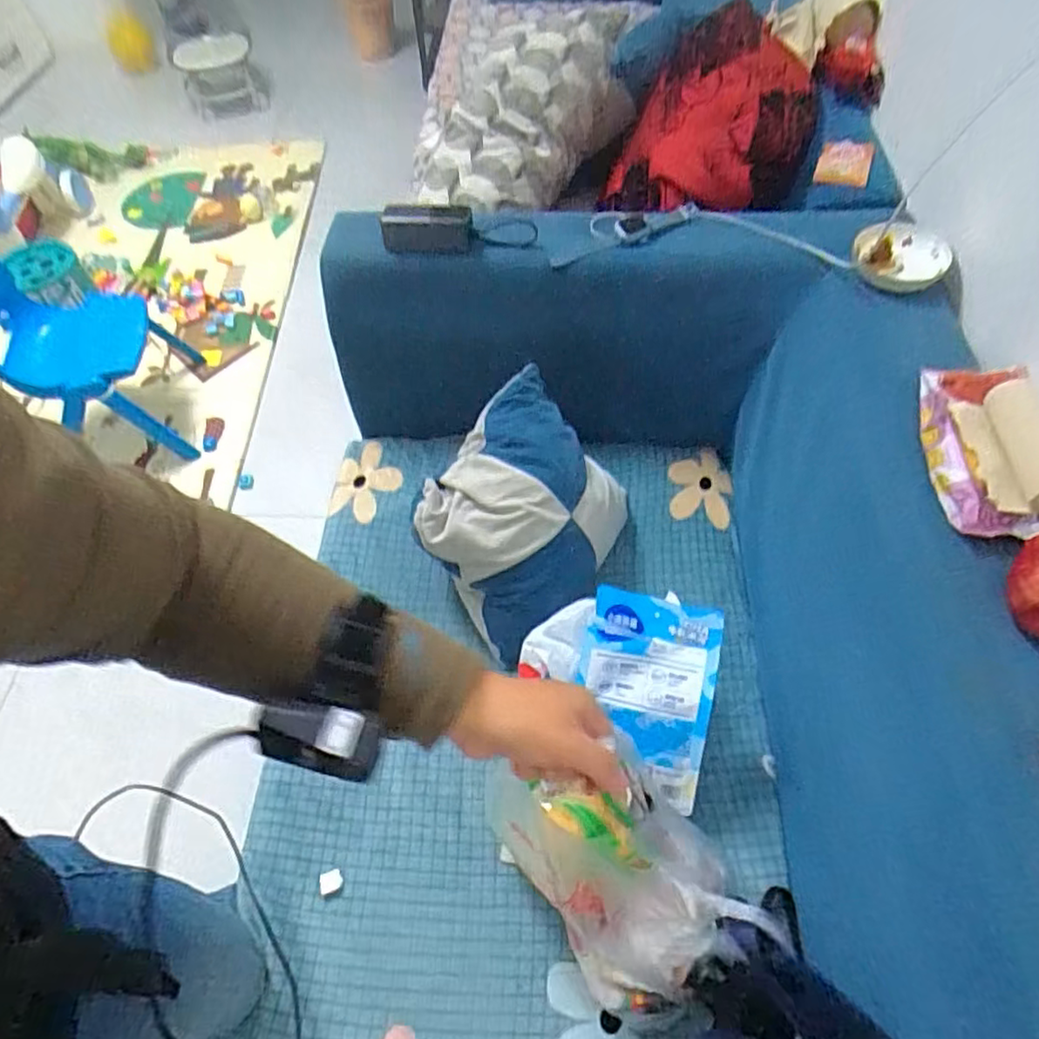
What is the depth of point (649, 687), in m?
0.757
